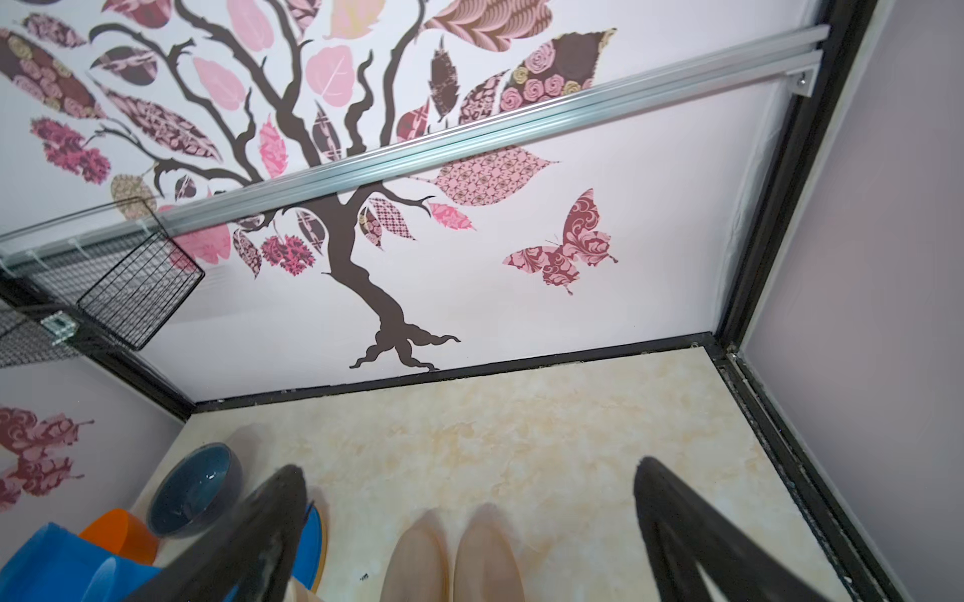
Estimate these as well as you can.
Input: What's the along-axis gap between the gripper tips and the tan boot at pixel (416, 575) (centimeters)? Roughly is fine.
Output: Roughly 17 cm.
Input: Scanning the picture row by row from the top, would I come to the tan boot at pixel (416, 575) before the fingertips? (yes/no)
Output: No.
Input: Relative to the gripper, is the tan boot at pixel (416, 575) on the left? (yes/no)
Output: yes
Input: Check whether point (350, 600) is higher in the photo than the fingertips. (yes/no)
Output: No.
